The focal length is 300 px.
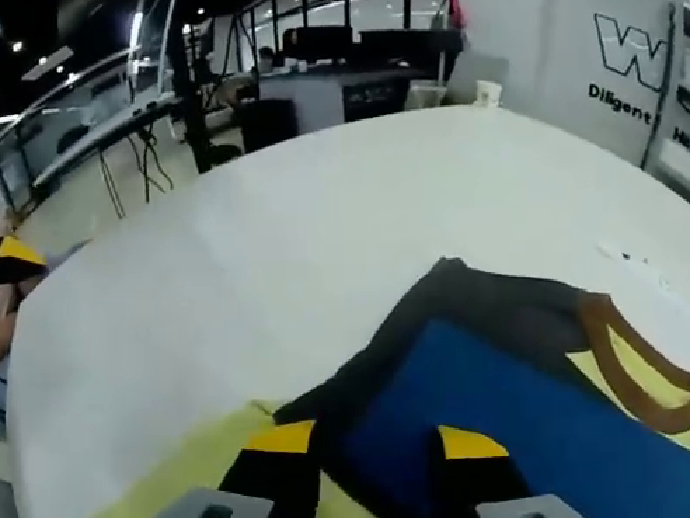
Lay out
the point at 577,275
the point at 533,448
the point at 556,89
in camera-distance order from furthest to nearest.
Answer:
the point at 556,89 → the point at 577,275 → the point at 533,448

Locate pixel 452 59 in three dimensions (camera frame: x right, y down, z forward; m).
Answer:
(0.788, -1.593, 1.836)

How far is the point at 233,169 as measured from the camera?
0.39 metres

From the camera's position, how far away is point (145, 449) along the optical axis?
4.35 inches

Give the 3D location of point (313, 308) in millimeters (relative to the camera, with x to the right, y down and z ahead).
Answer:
(-20, 30, 182)

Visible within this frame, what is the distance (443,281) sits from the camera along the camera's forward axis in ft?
0.59

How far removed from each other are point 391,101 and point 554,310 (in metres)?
2.19

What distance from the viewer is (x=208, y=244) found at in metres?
0.25

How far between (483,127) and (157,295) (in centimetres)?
60.8

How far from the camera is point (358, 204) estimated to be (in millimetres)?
277

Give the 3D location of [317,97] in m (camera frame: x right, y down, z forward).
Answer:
(-0.210, -1.154, 1.891)

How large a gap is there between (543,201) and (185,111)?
63.1 centimetres

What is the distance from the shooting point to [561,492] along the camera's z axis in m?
0.07

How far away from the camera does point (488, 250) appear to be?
0.21 meters

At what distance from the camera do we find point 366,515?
0.09 meters

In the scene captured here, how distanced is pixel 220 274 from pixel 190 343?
63 mm

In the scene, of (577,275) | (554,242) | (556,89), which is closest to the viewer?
(577,275)

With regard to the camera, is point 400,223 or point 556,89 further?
point 556,89

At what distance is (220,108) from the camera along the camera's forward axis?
12.122 feet

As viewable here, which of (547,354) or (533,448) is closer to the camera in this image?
(533,448)

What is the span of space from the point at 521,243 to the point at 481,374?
14.1 cm

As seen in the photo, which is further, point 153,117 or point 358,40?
point 358,40

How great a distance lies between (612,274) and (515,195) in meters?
0.14
